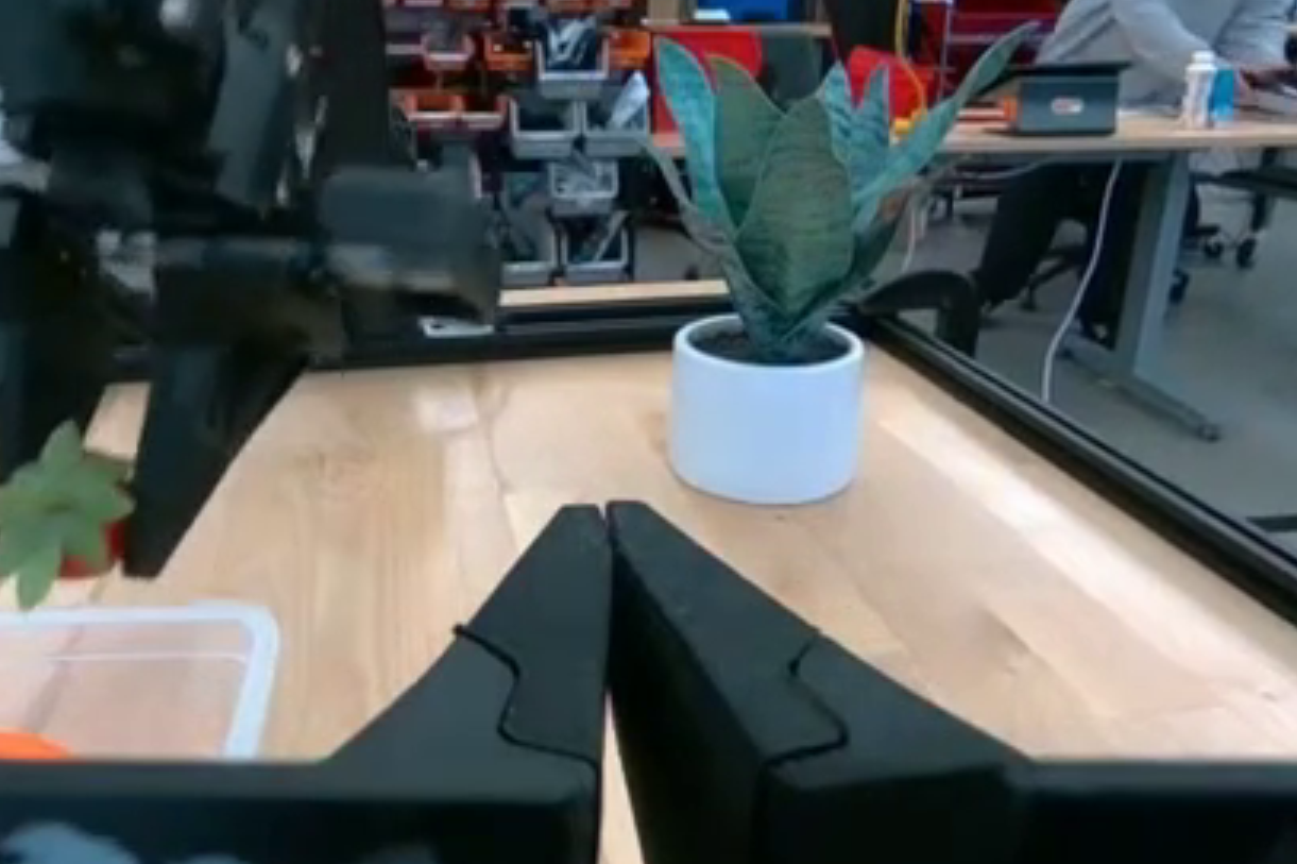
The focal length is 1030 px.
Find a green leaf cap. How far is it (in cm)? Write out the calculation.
Location: (74, 524)
Opposite edges: (14, 472), (106, 569)
Span in the image = √((106 − 14)² + (569 − 472)²) = 134 px
Actual span ≈ 3.2 cm
Depth = focal length × actual span / span in the image = 1030 × 3.2 / 134 = 24.6 cm
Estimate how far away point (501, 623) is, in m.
0.076
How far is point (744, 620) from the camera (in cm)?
7.6
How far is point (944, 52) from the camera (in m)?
3.580
